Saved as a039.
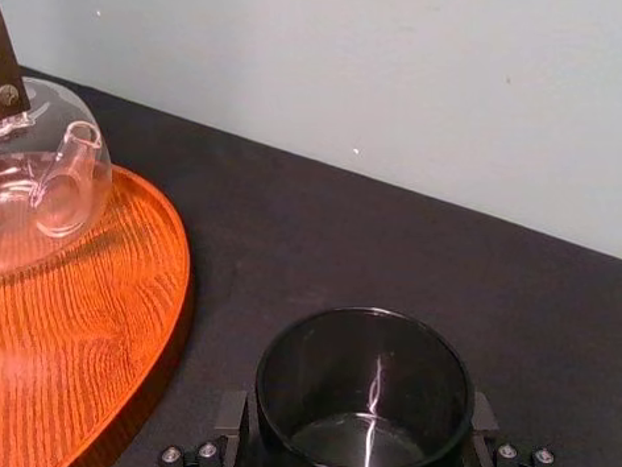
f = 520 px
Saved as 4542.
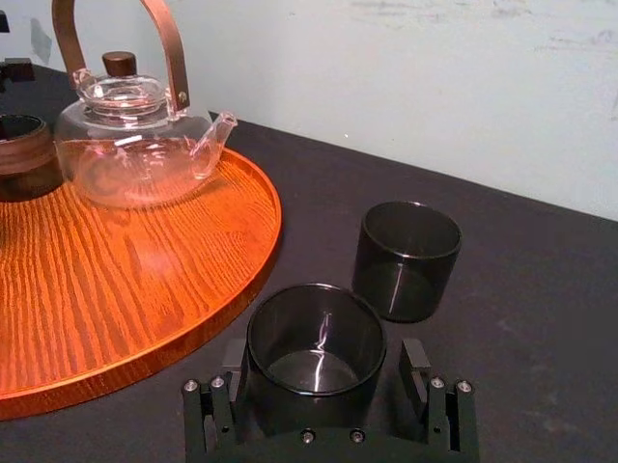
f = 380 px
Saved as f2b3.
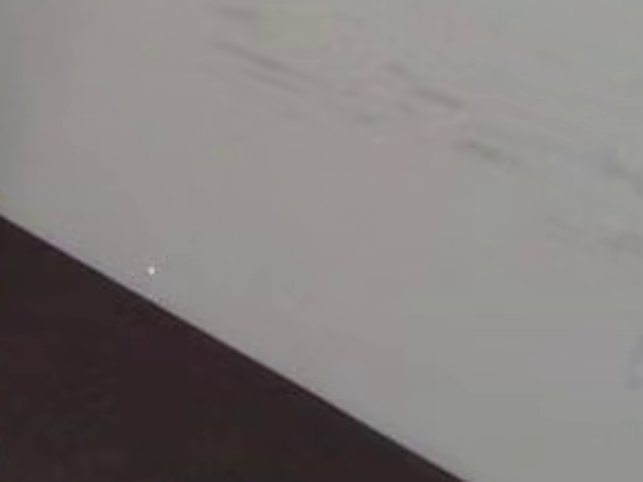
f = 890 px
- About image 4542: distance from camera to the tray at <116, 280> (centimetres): 27.9
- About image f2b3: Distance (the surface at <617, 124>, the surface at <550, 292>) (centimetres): 8.9
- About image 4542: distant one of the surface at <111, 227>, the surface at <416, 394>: surface at <111, 227>
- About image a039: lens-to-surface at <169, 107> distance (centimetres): 50.8
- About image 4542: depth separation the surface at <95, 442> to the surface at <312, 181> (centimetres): 22.6
